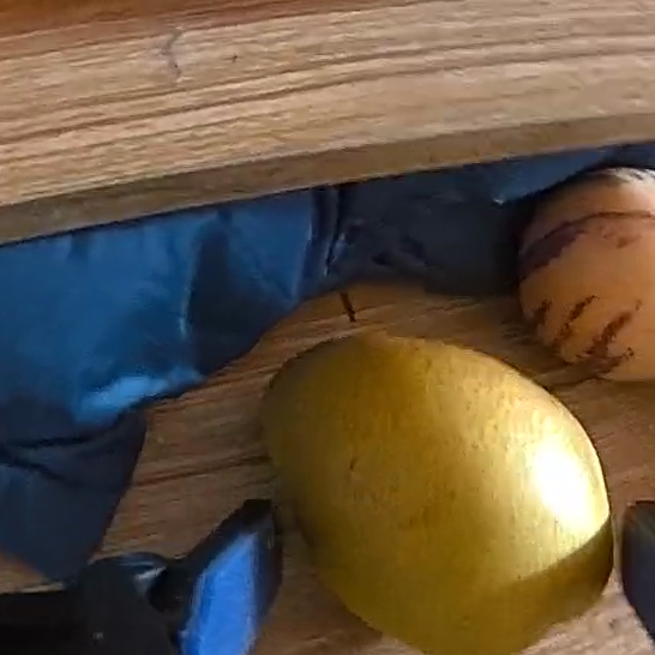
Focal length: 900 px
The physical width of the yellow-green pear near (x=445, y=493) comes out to 1.8 inches.
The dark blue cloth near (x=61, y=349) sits 5.5 inches from the camera.
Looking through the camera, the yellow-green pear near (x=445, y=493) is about 4.9 inches away.
